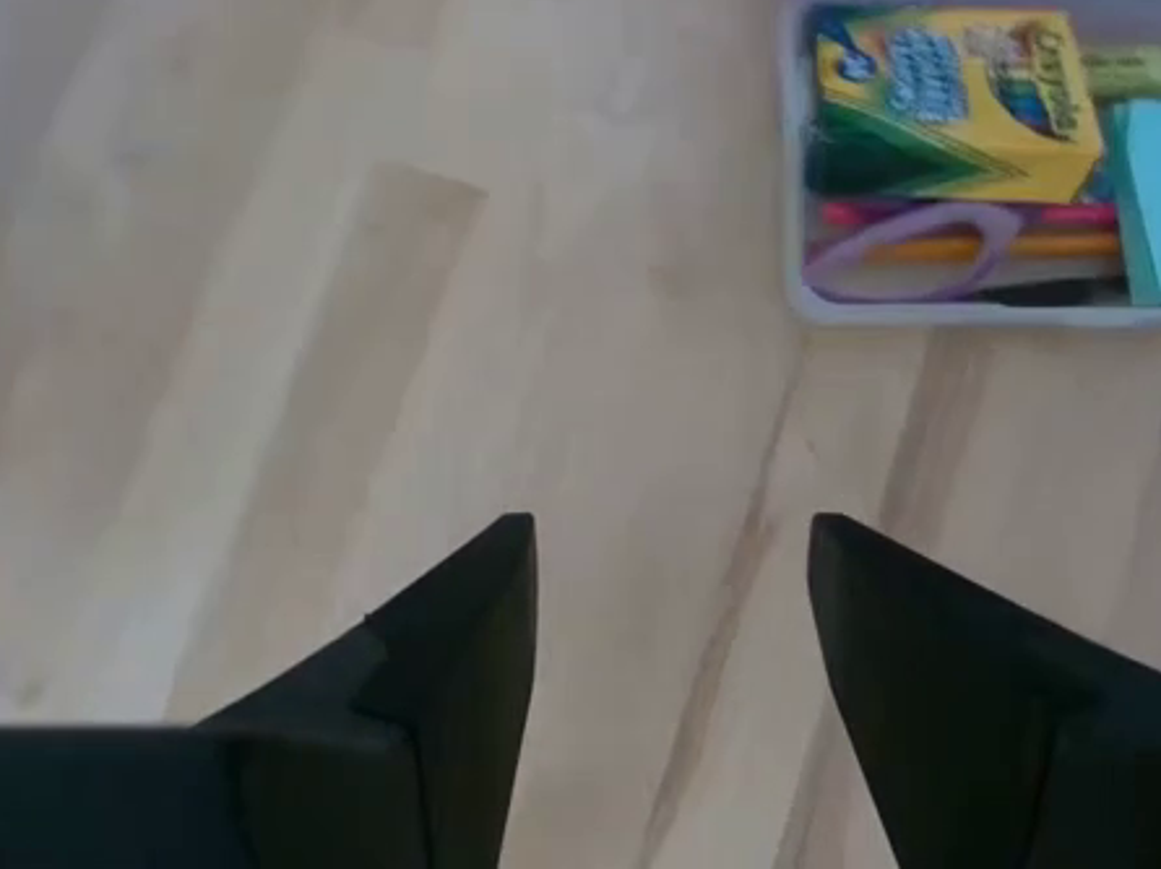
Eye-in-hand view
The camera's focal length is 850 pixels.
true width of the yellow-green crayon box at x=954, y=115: 9.8cm
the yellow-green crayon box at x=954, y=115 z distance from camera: 29.4cm
